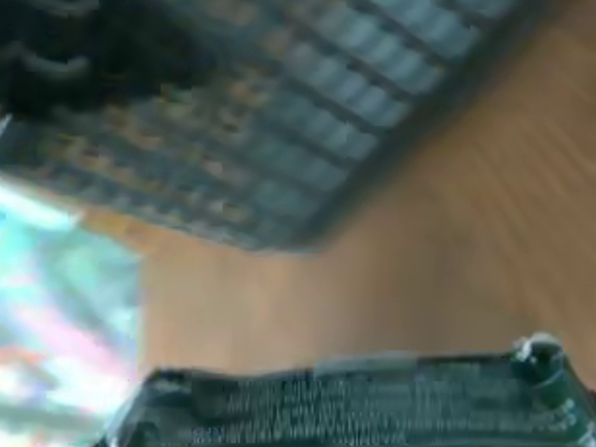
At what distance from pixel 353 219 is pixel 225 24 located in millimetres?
213

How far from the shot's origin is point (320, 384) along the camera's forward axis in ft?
0.272

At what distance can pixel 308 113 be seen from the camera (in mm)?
457

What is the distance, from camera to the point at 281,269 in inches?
24.00

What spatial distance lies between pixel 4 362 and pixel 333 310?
818 mm

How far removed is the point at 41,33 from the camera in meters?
0.231

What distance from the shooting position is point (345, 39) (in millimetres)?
424

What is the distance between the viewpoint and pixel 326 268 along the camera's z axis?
21.60 inches

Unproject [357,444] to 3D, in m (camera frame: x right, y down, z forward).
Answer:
(0.007, 0.026, 0.072)

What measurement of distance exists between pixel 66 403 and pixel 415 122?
963mm

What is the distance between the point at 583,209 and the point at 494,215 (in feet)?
0.217

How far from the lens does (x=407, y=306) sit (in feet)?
1.460

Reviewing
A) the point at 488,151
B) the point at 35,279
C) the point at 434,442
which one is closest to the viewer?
the point at 434,442

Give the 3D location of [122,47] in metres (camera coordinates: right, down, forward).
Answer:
(-0.065, -0.066, 0.241)

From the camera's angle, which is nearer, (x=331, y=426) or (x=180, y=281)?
(x=331, y=426)

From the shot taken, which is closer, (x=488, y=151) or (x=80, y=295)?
(x=488, y=151)

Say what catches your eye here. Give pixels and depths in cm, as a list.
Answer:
- packet [357,438]: 7.3 cm

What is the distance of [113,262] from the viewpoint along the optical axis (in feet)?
3.391
